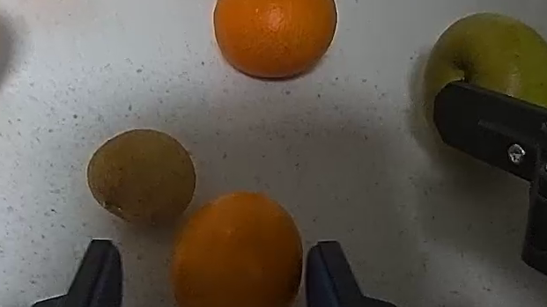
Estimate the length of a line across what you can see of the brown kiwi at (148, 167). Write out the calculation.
Real size ≈ 2.5 cm
Endpoints: (118, 216), (168, 136)
Size in pixels = √((168 - 118)² + (216 - 136)²) = 94 px
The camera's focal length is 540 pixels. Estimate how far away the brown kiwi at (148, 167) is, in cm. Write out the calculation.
Depth = focal length × real size / size in pixels = 540 × 2.5 / 94 = 14.4 cm
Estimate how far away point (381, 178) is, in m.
0.166
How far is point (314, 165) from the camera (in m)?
0.167
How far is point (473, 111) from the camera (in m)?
0.133
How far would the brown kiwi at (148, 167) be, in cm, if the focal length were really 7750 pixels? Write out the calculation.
Depth = focal length × real size / size in pixels = 7750 × 2.5 / 94 = 206.1 cm
